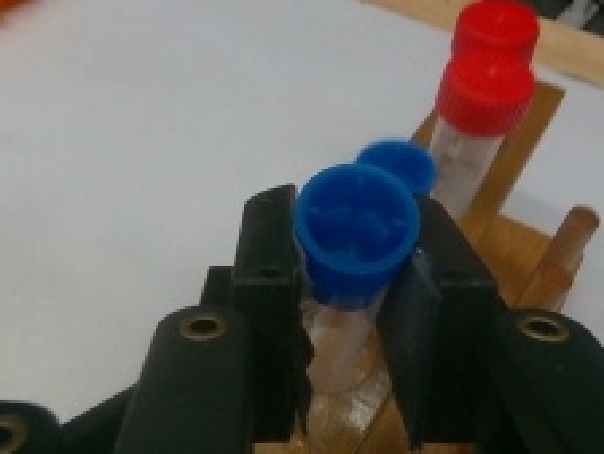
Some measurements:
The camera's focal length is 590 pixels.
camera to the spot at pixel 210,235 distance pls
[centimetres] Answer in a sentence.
In this image, the depth of the spot at pixel 210,235 is roughly 26.8 cm.
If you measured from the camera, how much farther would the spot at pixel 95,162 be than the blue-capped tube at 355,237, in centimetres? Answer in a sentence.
The range offset of the spot at pixel 95,162 beyond the blue-capped tube at 355,237 is 20.4 cm.
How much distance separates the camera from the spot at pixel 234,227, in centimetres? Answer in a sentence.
Along the camera's viewing axis, the spot at pixel 234,227 is 27.2 cm out.
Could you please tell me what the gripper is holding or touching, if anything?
The gripper's jaws are around a clear tube with a blue cap.
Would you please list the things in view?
In view are a black gripper, clear tubes with blue and red caps, a brown wooden rack or stand with a peg, and a white surface.
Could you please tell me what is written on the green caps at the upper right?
The caps at the upper right are actually red, not green, and no writing can be made out on them.
